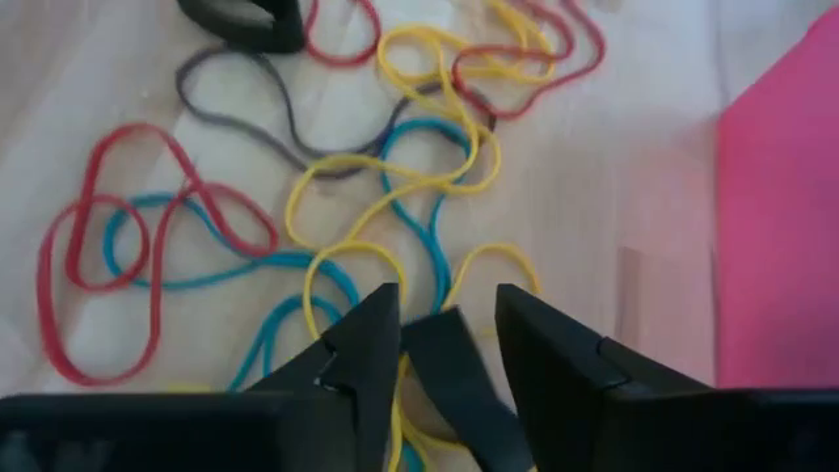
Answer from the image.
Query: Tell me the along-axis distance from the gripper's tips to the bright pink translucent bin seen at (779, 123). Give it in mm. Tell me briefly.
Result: 76mm ahead.
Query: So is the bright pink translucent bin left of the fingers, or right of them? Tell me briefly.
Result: Looks like right.
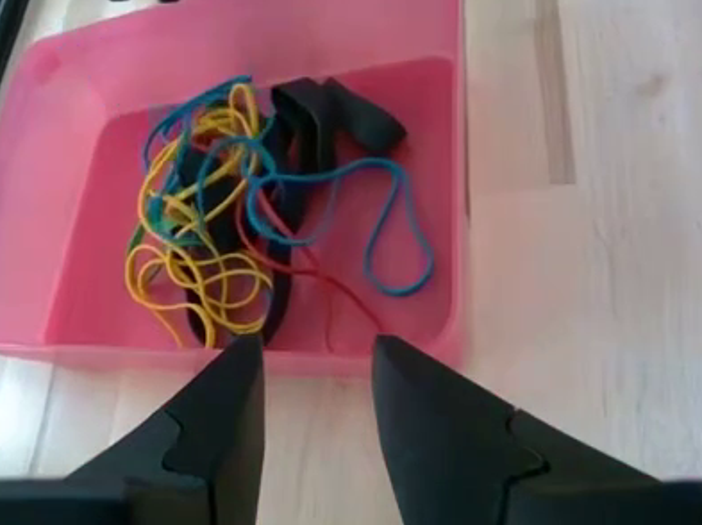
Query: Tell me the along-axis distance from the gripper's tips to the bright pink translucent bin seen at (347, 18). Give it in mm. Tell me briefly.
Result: 213mm ahead.
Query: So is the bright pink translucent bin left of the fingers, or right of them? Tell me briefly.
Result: Looks like right.
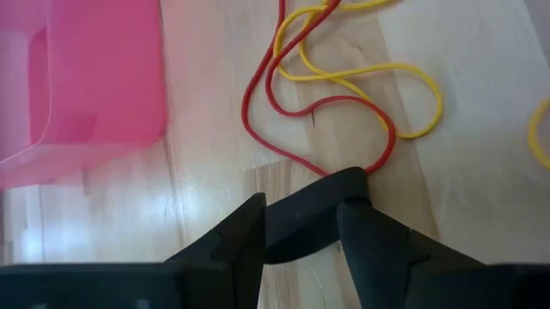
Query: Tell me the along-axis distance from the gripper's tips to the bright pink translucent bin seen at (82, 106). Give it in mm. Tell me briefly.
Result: 38mm ahead.
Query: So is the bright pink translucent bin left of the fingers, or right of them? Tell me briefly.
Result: Looks like left.
